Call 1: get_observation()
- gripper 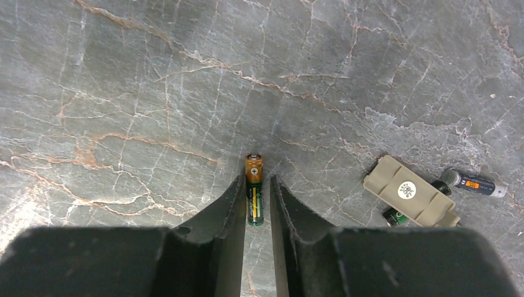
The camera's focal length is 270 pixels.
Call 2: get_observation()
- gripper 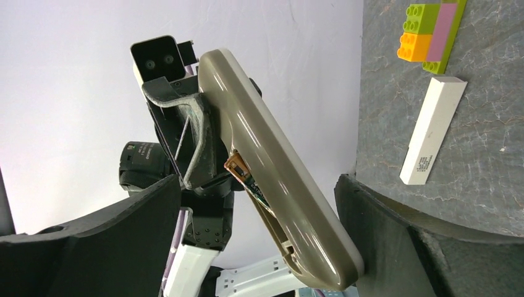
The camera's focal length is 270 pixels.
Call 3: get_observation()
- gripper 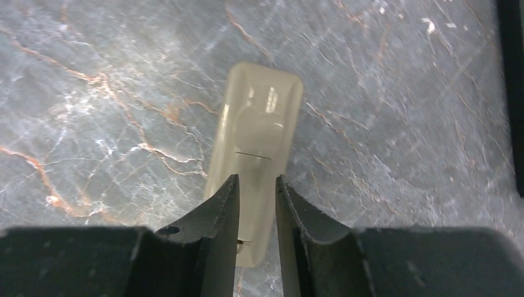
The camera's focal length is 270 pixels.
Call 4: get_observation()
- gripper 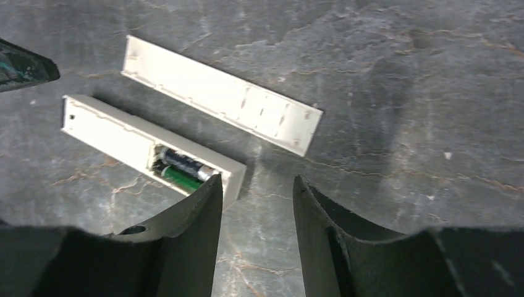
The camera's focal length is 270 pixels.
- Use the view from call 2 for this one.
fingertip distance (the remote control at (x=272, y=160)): 0.03m
